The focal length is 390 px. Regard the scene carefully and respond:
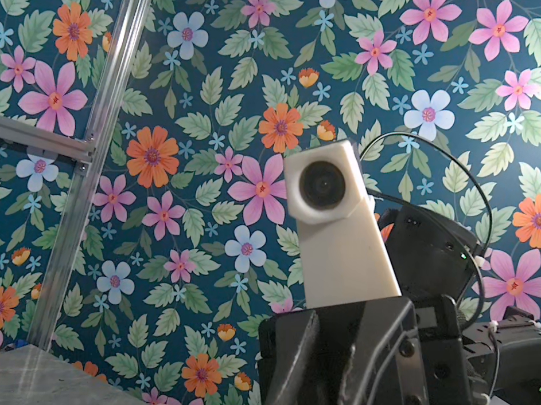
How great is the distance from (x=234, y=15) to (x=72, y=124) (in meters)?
0.377

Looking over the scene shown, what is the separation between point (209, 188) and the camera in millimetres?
817

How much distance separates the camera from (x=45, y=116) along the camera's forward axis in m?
0.766

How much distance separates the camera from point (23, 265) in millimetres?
806

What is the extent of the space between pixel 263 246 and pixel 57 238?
44.5 cm

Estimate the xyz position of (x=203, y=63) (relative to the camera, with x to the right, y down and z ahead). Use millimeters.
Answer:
(-130, -254, 838)

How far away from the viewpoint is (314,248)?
0.630ft

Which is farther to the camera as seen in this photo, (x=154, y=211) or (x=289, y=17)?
(x=154, y=211)

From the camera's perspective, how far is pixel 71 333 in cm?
87.5

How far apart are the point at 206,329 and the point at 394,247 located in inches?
24.64

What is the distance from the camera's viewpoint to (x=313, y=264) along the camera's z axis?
0.627 ft

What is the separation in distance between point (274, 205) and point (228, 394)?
15.06 inches

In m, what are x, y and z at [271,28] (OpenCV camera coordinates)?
(0.006, -0.309, 0.801)

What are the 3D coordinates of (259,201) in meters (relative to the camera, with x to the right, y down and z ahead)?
(-0.019, 0.003, 0.787)

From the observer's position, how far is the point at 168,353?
816 millimetres

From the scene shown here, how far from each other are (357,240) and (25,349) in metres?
0.852

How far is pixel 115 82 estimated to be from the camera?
0.869 m

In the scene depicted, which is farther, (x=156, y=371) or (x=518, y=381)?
(x=156, y=371)

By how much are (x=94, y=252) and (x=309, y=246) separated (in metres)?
0.795

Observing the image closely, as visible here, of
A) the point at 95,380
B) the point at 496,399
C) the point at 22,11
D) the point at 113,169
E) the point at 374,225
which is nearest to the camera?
the point at 374,225

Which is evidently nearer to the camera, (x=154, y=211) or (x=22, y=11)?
(x=22, y=11)

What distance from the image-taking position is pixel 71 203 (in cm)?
86.8

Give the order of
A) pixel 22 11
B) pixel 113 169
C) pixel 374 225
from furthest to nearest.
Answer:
1. pixel 113 169
2. pixel 22 11
3. pixel 374 225
